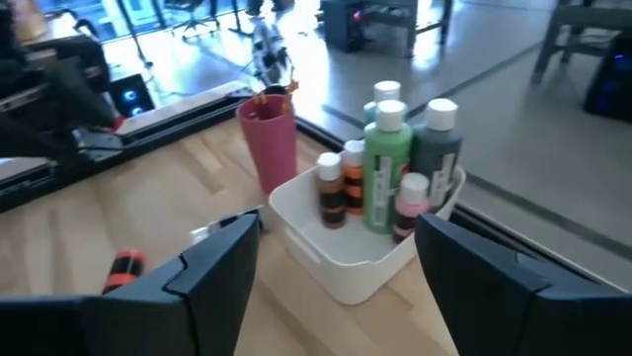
1. Gust hitting the white cap at [441, 109] on its outward-facing side: would it move left or right in the photo?
left
2. Of the two sideways gaps around the white cap at [441, 109], is the gap to the left border the smaller one?
no
